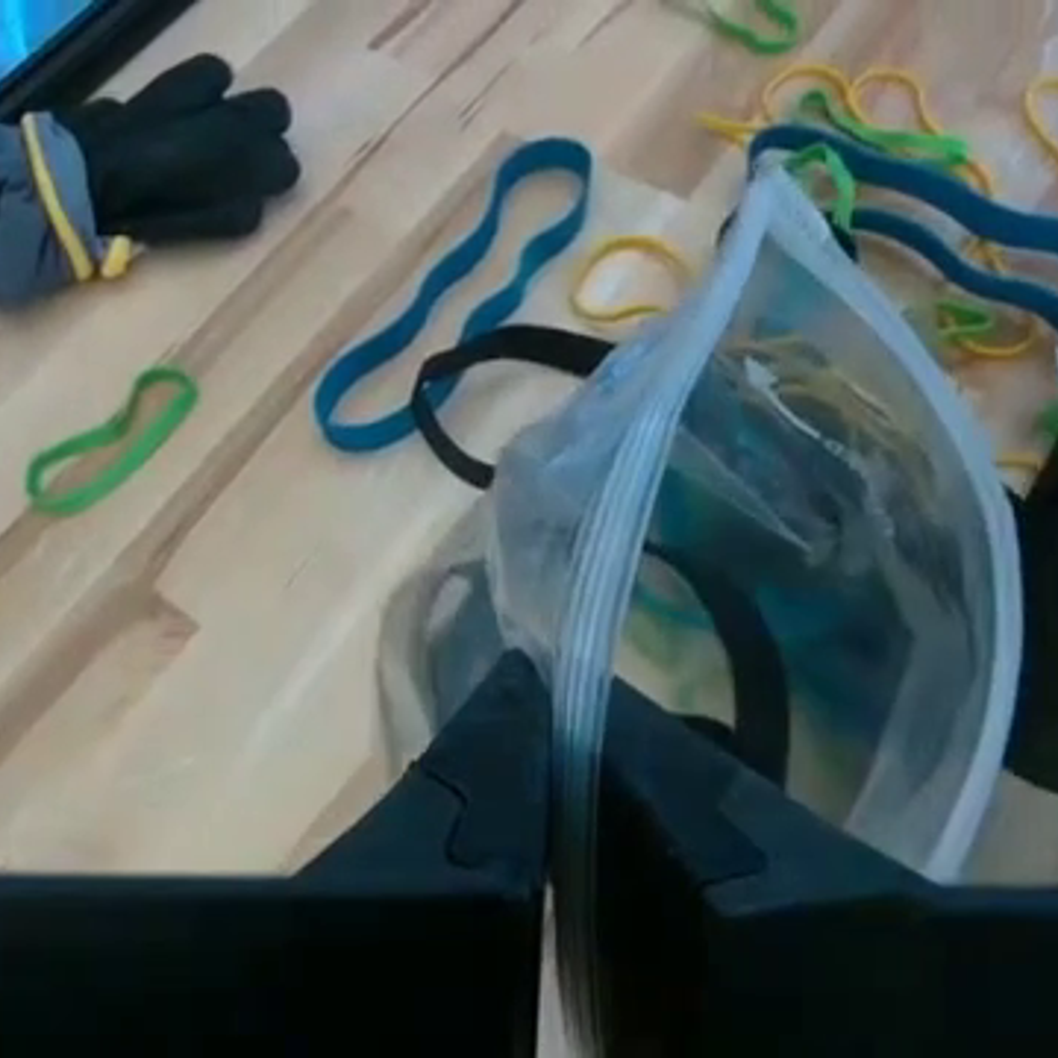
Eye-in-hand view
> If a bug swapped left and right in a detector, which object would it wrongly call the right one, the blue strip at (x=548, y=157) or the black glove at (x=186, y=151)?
the black glove
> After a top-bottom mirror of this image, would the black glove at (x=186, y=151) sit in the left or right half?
left
